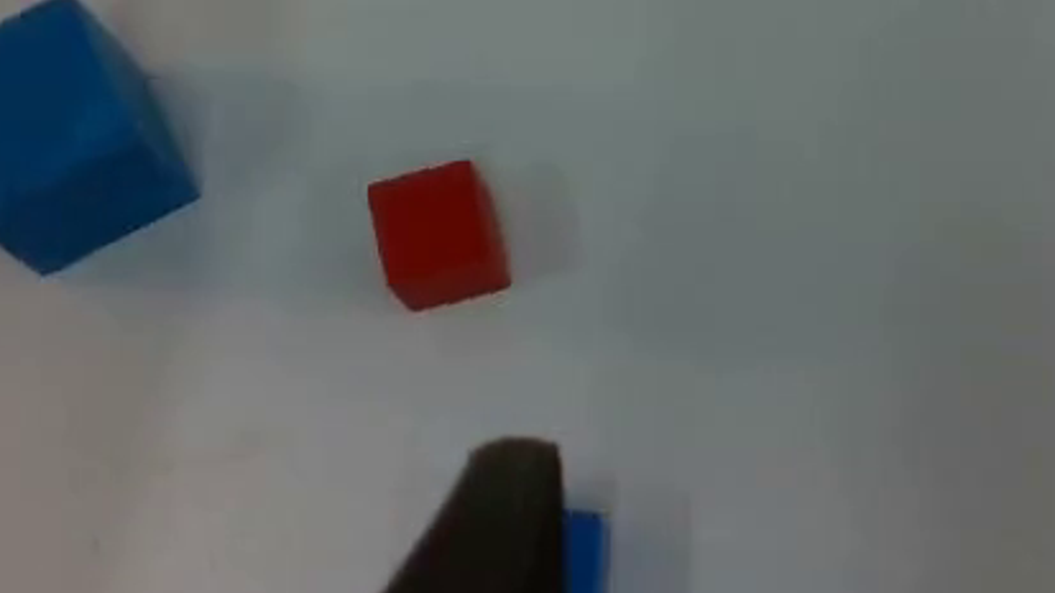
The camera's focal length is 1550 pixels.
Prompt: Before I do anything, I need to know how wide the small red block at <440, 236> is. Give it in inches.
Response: 1.2in

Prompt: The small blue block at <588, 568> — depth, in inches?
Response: 14.5in

